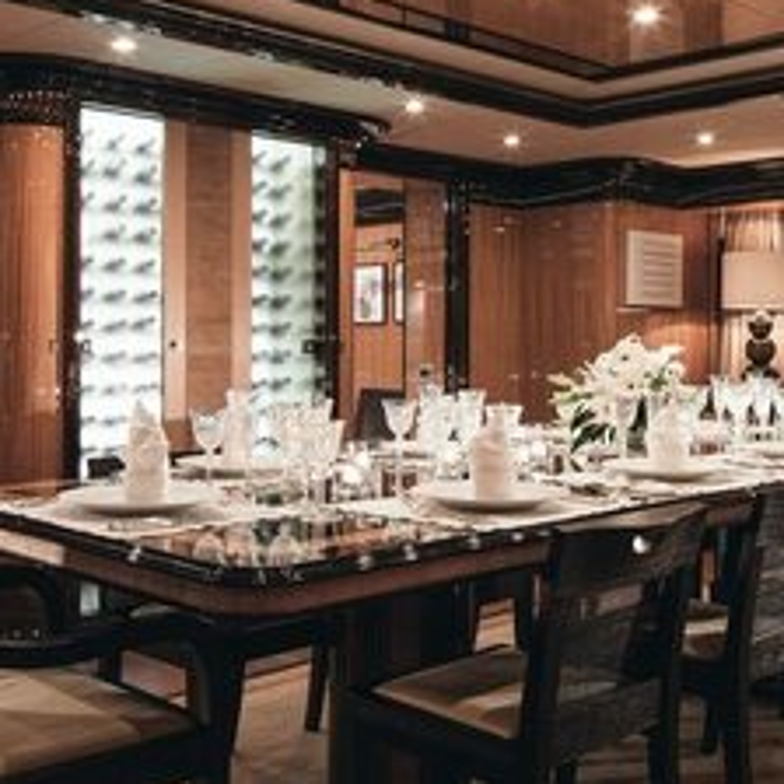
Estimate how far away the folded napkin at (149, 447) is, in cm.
241.0
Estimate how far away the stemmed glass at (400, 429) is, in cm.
293.6
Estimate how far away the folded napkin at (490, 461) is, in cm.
245.9
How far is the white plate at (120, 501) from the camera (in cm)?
241.7
